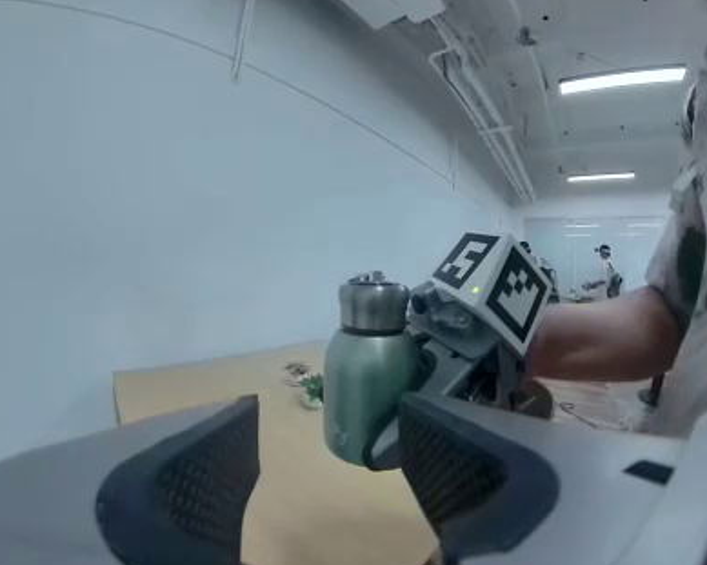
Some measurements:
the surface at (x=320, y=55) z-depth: 141 centimetres.
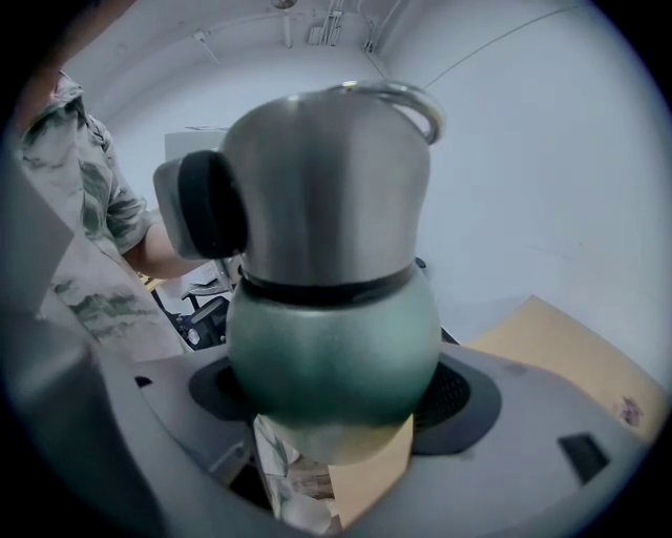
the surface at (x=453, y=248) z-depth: 106 centimetres.
